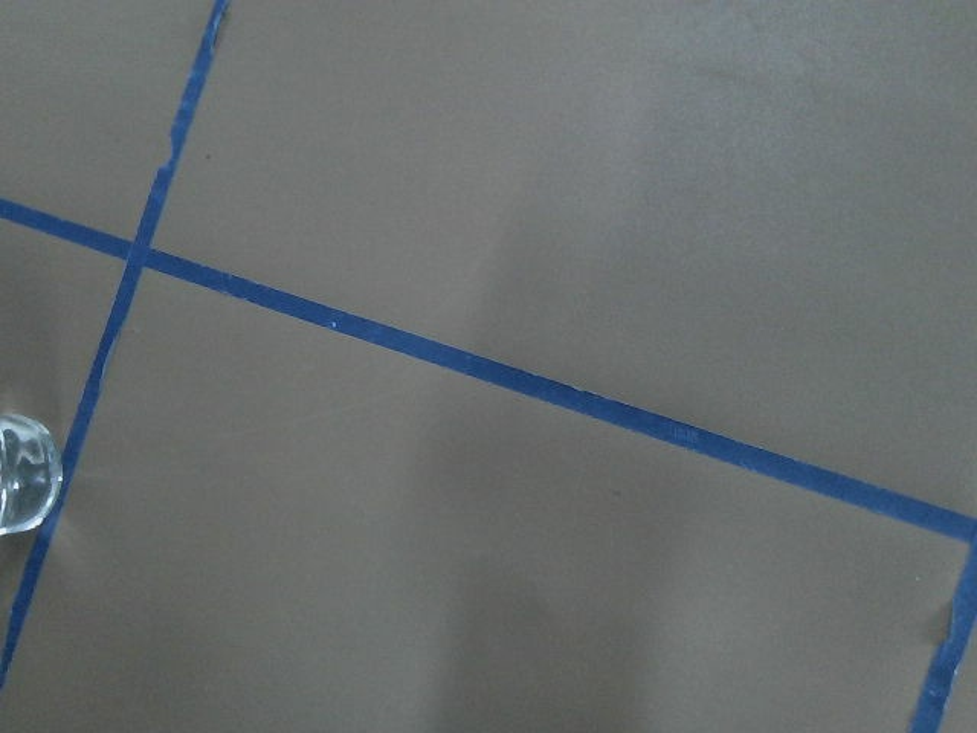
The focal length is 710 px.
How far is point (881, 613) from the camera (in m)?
0.28
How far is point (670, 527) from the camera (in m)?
0.30
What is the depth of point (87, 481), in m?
0.35
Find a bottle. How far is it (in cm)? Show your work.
Pixel: (28, 451)
Edge pixels: (31, 419), (31, 527)
Apparent size = 527 - 419 = 108 px
Physical size ≈ 5.4 cm
Depth = focal length * physical size / apparent size = 710 * 5.4 / 108 = 35.5 cm
